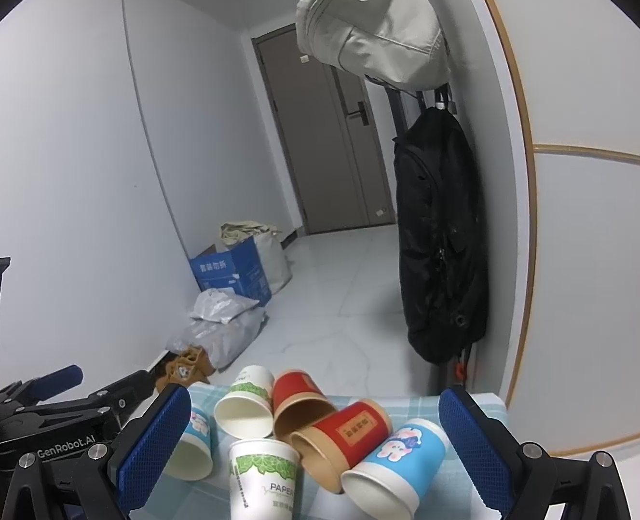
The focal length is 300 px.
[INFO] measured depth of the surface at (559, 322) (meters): 0.28
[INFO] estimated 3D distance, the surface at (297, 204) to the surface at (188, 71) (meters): 1.57
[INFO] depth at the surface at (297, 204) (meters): 2.76
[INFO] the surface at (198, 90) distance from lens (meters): 1.65
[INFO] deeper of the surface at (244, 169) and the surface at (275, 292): surface at (244, 169)
